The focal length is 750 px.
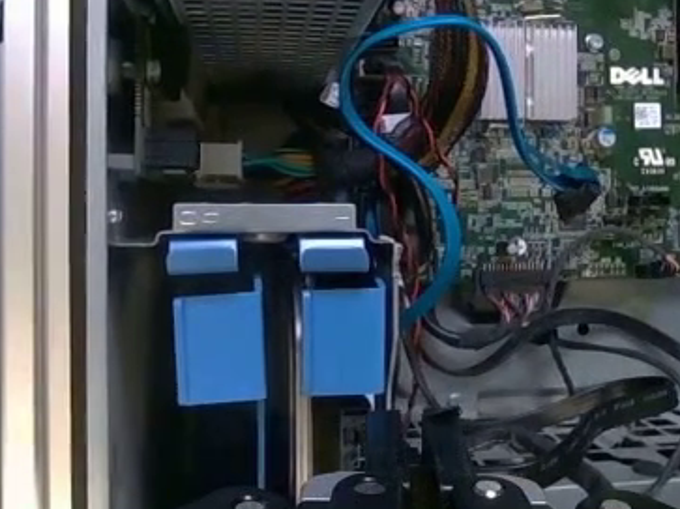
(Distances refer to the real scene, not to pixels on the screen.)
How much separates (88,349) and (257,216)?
4.8 cm

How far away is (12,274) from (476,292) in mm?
199

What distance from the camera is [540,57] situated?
31.6cm

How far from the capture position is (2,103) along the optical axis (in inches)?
12.28

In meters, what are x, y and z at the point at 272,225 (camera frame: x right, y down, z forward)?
(-0.016, -0.007, 0.178)

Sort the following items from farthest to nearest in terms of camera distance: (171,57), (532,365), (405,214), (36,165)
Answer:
1. (532,365)
2. (36,165)
3. (405,214)
4. (171,57)

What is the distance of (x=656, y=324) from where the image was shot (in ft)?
1.15

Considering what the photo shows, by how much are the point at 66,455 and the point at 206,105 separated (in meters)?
0.16

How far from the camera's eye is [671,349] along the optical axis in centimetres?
34.6

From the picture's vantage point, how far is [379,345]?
0.602 feet

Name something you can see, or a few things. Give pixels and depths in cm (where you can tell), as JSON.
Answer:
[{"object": "blue wire", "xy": [354, 70]}, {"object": "disk", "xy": [345, 337], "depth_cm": 18.2}]

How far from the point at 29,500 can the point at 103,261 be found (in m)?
0.20

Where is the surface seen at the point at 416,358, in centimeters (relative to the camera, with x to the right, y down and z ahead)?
(3.1, 4.2, 30.7)

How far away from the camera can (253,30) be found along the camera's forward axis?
0.679 ft

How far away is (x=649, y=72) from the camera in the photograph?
33.0cm

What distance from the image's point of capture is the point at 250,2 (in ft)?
0.59

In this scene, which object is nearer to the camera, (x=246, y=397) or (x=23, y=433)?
(x=246, y=397)

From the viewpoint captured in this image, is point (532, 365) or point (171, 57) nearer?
point (171, 57)
